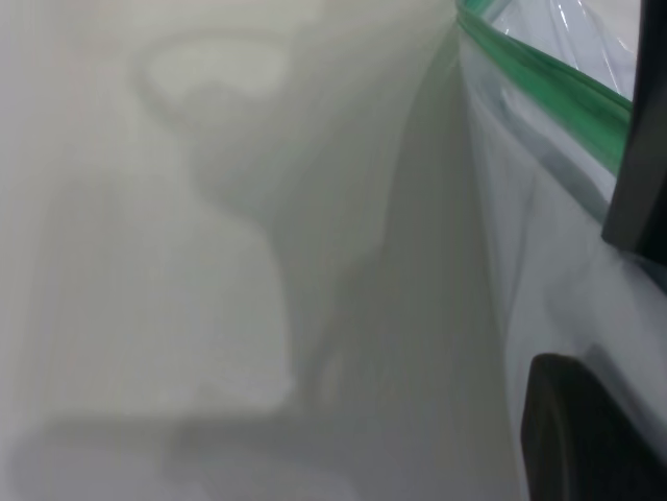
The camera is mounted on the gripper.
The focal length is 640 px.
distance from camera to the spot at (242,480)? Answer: ~0.221m
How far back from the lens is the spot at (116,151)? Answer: ~0.252m
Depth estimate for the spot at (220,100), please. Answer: ~0.272m
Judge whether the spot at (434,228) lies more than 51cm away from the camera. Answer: no
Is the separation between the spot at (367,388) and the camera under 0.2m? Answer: no
